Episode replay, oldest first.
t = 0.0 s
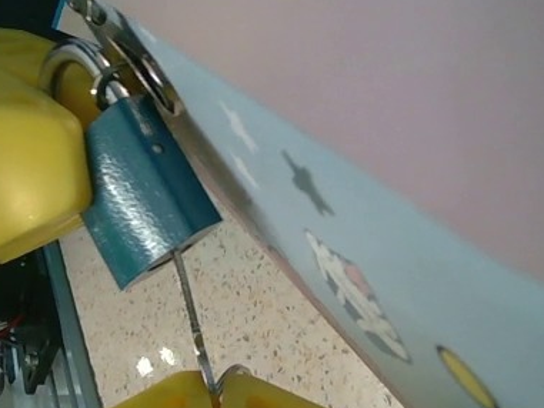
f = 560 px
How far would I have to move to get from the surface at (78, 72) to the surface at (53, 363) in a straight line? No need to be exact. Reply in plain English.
Between the surface at (78, 72) and the surface at (53, 363), the distance is 40 cm.

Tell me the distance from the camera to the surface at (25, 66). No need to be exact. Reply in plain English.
The surface at (25, 66) is at a depth of 11 cm.

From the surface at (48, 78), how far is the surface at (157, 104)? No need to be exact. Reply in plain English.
Taking depth into account, the surface at (48, 78) and the surface at (157, 104) are 2 cm apart.

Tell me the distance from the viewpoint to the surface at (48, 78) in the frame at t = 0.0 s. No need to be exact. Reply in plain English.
The distance from the camera to the surface at (48, 78) in the frame at t = 0.0 s is 9 cm.

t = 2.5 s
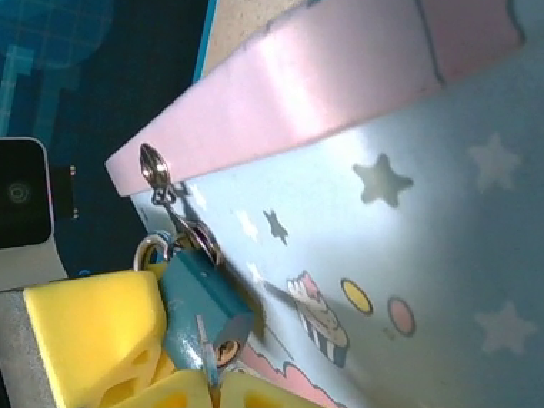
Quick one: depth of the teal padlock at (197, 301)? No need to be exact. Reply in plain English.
Along the camera's viewing axis, the teal padlock at (197, 301) is 13 cm out.

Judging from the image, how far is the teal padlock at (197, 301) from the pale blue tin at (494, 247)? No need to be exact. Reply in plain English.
Straight-line distance, the teal padlock at (197, 301) to the pale blue tin at (494, 247): 8 cm.

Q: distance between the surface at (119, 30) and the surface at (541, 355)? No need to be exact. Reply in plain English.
Taking depth into account, the surface at (119, 30) and the surface at (541, 355) are 76 cm apart.

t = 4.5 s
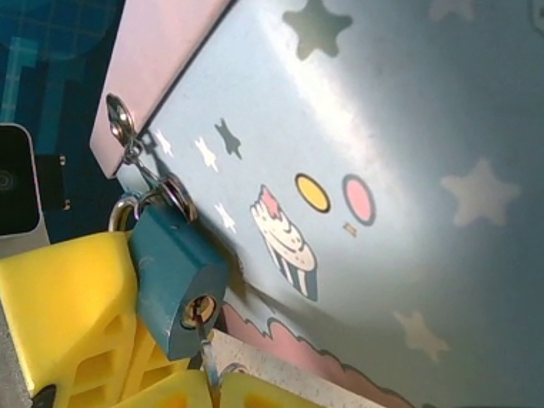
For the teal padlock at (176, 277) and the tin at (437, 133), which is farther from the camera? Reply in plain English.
For the teal padlock at (176, 277) versus the tin at (437, 133), the deeper object is the teal padlock.

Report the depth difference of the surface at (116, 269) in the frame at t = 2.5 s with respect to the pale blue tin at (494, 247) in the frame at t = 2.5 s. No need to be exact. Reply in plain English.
The difference in camera distance, the surface at (116, 269) in the frame at t = 2.5 s minus the pale blue tin at (494, 247) in the frame at t = 2.5 s, is 72 cm.

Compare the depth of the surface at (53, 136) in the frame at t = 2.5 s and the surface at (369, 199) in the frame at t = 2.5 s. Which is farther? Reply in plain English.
Out of the surface at (53, 136) in the frame at t = 2.5 s and the surface at (369, 199) in the frame at t = 2.5 s, the one further from the camera is the surface at (53, 136) in the frame at t = 2.5 s.

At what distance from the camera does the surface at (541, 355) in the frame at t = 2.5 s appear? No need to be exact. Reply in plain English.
The surface at (541, 355) in the frame at t = 2.5 s sits 7 cm from the camera.

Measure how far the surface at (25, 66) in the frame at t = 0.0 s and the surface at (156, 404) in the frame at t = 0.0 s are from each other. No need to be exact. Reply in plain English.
Taking depth into account, the surface at (25, 66) in the frame at t = 0.0 s and the surface at (156, 404) in the frame at t = 0.0 s are 7 cm apart.

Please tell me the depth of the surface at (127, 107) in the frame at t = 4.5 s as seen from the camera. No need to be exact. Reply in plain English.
The scene depth at the surface at (127, 107) in the frame at t = 4.5 s is 10 cm.

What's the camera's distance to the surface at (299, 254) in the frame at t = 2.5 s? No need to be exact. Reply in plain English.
In camera coordinates, the surface at (299, 254) in the frame at t = 2.5 s has a depth of 9 cm.

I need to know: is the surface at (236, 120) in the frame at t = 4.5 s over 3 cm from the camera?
yep

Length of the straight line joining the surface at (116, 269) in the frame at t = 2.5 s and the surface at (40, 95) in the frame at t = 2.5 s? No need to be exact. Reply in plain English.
The real-world distance between the surface at (116, 269) in the frame at t = 2.5 s and the surface at (40, 95) in the frame at t = 2.5 s is approximately 26 cm.

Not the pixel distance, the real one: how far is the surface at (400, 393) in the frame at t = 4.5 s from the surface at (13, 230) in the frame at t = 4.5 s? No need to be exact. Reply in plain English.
The surface at (400, 393) in the frame at t = 4.5 s and the surface at (13, 230) in the frame at t = 4.5 s sit about 16 cm from each other.

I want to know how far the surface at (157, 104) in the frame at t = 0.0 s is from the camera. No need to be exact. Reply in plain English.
The surface at (157, 104) in the frame at t = 0.0 s appears at a camera distance of 9 cm.

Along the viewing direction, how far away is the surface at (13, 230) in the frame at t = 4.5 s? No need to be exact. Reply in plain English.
The camera's distance to the surface at (13, 230) in the frame at t = 4.5 s comes out to 19 cm.

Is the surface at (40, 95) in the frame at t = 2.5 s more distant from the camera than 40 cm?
yep

